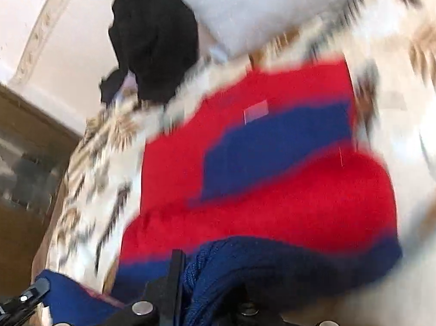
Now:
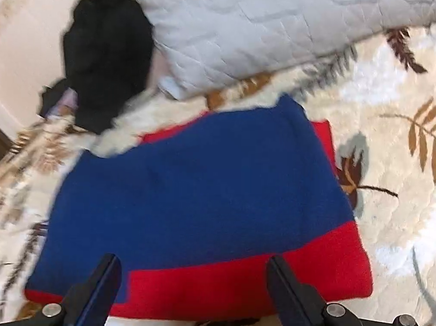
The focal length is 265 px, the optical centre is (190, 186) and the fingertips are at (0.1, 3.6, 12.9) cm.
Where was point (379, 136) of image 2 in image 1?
[386, 61]
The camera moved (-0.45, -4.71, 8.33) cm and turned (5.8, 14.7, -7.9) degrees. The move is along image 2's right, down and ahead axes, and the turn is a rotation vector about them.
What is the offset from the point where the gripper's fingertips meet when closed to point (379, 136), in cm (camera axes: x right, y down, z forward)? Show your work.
In image 1: (386, 61)
Lens distortion: too large to triangulate
Depth ≈ 22.5 cm
Right of the camera ≈ 20.0 cm
Down from the camera ≈ -5.4 cm
From the fingertips = (right, down, depth) - fingertips = (20.0, -5.4, 22.5) - (0.1, 3.6, 12.9) = (19.9, -9.0, 9.6) cm
Between the fingers? no
